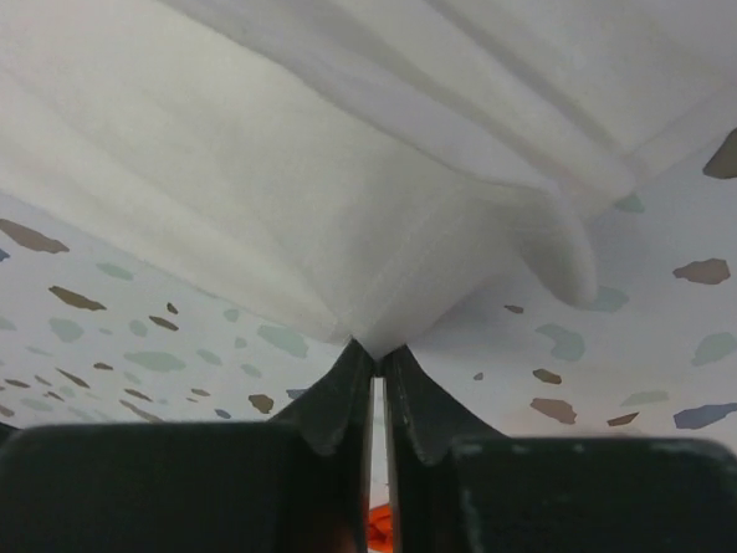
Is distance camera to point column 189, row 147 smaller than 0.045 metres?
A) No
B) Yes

A

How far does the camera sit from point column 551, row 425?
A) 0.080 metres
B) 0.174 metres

B

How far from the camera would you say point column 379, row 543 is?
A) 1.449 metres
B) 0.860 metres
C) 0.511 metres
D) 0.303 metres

D

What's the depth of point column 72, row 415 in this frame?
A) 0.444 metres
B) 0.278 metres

B

